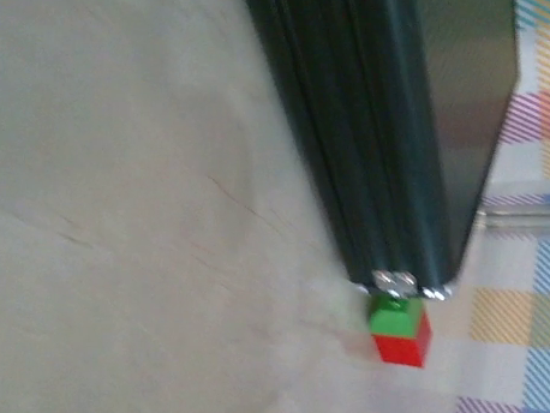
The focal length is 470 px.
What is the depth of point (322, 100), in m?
0.202
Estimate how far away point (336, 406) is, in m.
0.298
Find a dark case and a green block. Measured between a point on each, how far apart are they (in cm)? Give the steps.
Dark case: pixel (395, 77), depth ≈ 18.3 cm
Green block: pixel (395, 317), depth ≈ 31.6 cm
Offset across the image ≈ 10.9 cm
Depth offset = 31.6 - 18.3 = 13.3 cm
Total distance = √(offset across the image² + depth offset²) = √(10.9² + 13.3²) = 17.2 cm
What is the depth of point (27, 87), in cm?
12.1
